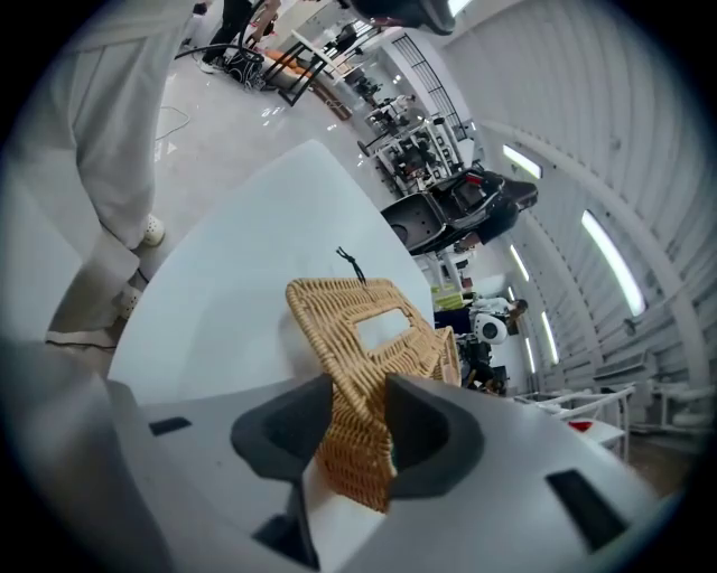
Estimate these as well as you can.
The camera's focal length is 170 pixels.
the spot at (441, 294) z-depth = 1.956m
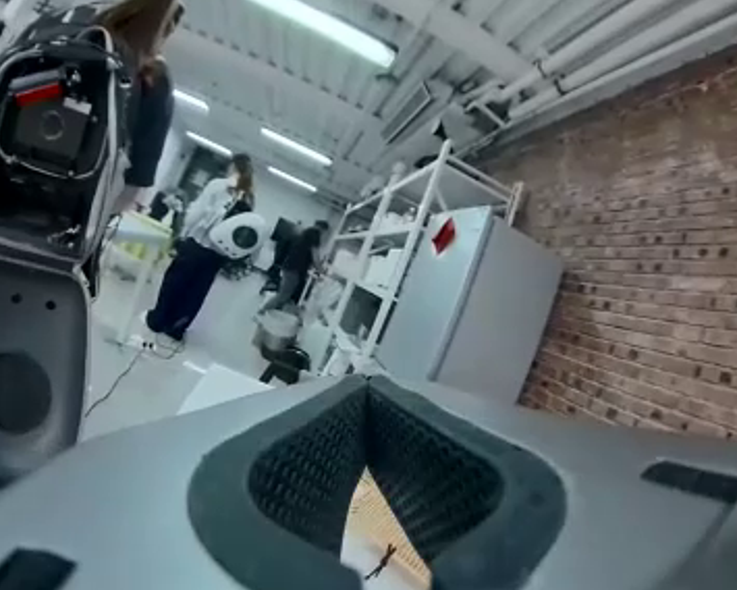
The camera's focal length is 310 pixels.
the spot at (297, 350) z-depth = 2.774m
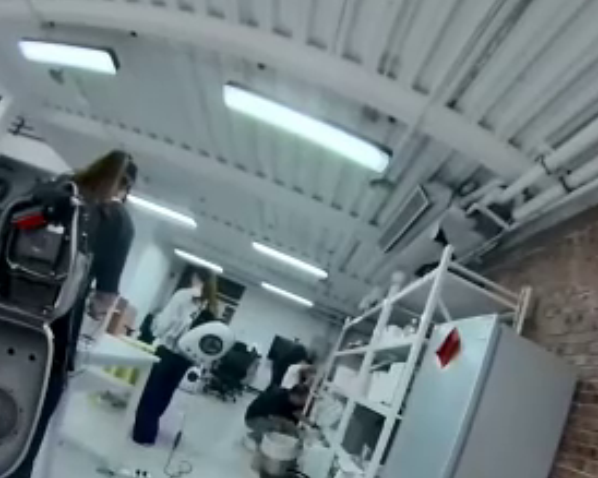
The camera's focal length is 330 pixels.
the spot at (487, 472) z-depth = 0.875m
